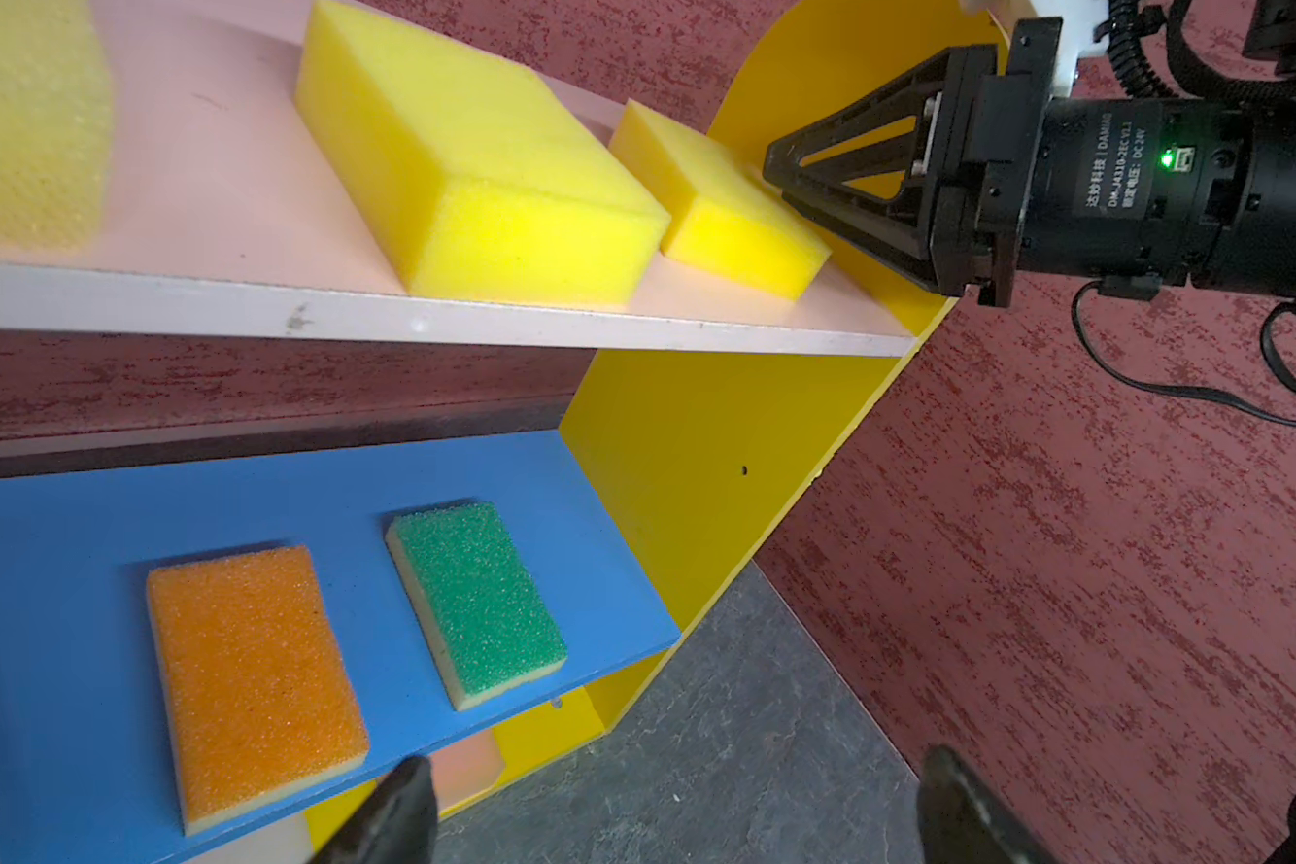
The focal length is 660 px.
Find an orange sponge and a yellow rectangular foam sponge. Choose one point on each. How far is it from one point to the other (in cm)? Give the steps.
Orange sponge: pixel (259, 692), depth ≈ 30.2 cm
Yellow rectangular foam sponge: pixel (738, 234), depth ≈ 25.4 cm
Gap in the image plane ≈ 28.5 cm
Depth gap = 30.2 − 25.4 = 4.8 cm
Total distance = √(gap in the image plane² + depth gap²) = √(28.5² + 4.8²) = 28.9 cm
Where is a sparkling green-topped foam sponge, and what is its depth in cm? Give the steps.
Location: (493, 636)
Edge pixels: (438, 509), (514, 686)
Size in pixels = √((514 − 438)² + (686 − 509)²) = 193 px
Real size ≈ 11.8 cm
Distance = focal length × real size ÷ size in pixels = 660 × 11.8 ÷ 193 = 40.4 cm
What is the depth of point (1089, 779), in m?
0.644
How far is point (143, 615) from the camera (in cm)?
32.0
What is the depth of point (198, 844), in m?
0.273
